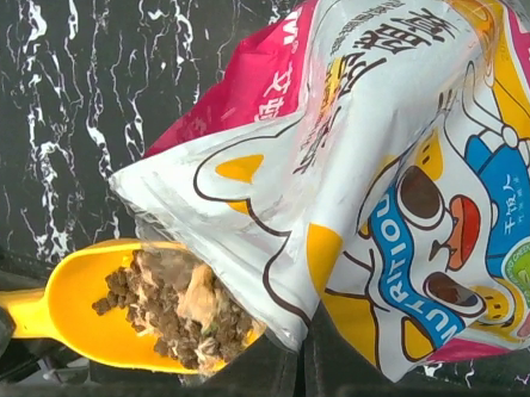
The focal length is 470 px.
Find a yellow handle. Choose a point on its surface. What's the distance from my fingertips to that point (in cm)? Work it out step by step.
Where the fingertips would meet: at (302, 307), depth: about 14.9 cm
Yellow handle: at (26, 305), depth: about 22.7 cm
Ahead = object depth - fingertip depth = 22.7 - 14.9 = 7.8 cm
Right of the fingertips: about -13.6 cm
Down from the fingertips: about 1.0 cm
Distance = sqrt(ahead^2 + right^2 + down^2) = sqrt(7.8^2 + (-13.6)^2 + 1.0^2) = 15.7 cm
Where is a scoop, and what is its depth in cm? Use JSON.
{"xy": [59, 312], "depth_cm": 21.8}
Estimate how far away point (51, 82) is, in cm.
52.8
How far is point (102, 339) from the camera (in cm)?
22.3
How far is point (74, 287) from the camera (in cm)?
21.6
